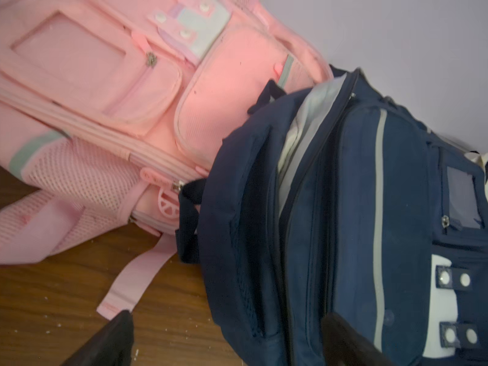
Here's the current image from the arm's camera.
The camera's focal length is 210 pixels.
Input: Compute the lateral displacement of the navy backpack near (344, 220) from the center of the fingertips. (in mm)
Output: 94 mm right or so.
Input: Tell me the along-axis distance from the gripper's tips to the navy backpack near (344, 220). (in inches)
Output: That'd be 3 in.
